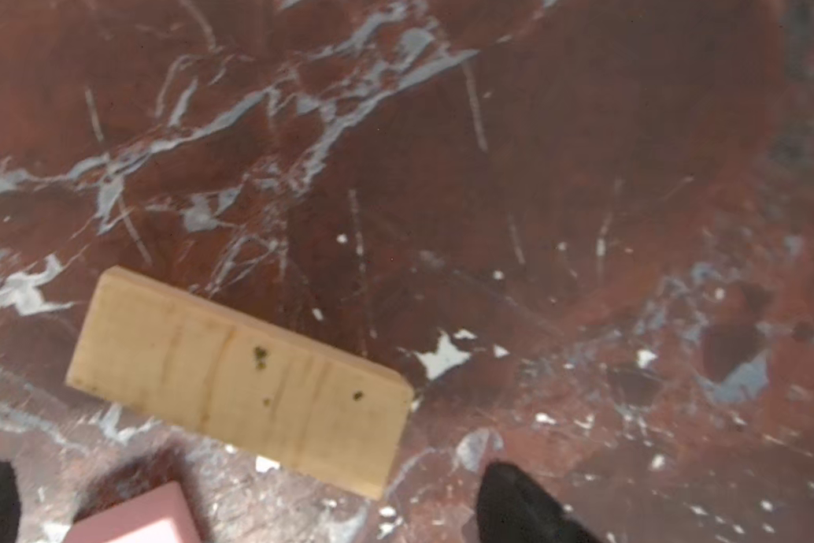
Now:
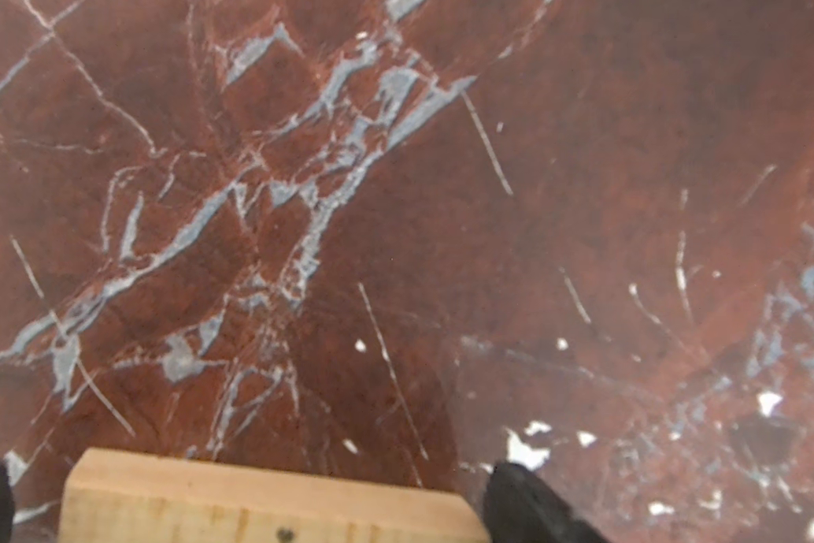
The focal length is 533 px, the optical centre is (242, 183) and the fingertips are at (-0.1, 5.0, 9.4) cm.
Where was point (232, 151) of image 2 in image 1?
[274, 62]
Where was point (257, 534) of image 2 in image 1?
[239, 347]
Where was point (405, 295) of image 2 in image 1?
[384, 207]
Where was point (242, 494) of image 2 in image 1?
[231, 318]
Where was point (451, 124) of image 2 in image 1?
[450, 84]
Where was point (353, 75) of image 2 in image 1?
[382, 26]
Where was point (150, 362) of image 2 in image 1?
[175, 212]
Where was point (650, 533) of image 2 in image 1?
[532, 435]
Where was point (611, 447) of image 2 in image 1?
[518, 363]
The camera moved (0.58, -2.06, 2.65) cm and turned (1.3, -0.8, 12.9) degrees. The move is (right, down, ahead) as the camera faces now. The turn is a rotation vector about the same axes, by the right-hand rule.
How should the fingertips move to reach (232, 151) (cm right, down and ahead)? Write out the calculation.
In image 1: (274, 62)
Lens distortion: small, but non-square pixels can throw off triangulation
Estimated depth: about 10.9 cm
Right of the camera = (x - centre x) * depth / focal length = (232 - 242) * 10.9 / 533 = -0.2 cm
Down from the camera = (y - centre y) * depth / focal length = (151 - 183) * 10.9 / 533 = -0.7 cm
Offset = (right, down, depth) - fingertips = (-0.2, -0.7, 10.9) - (-0.1, 5.0, 9.4) = (-0.1, -5.7, 1.5) cm
Between the fingers? no
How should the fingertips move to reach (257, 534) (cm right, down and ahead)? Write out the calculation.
In image 1: (239, 347)
Lens distortion: small
Without the rotation = (239, 347) rotated by (-1.3, 0.8, -12.9) degrees = (285, 356)
Shift in y = 356 - 534 = -178 px
Pixels from centre = 356 - 183 = 173 px
Depth = (focal length * move down - pixels from centre * move ahead) / shift = (533 * (-2.06) - 173 * 2.65) / (-178) = (-1097.98 - 458.45) / (-178) = -1556.43 / (-178) = 8.7 cm
Right of the camera: about 0.3 cm
Down from the camera: about 5.4 cm
Offset = (right, down, depth) - fingertips = (0.3, 5.4, 8.7) - (-0.1, 5.0, 9.4) = (0.4, 0.4, -0.7) cm
Between the fingers? yes
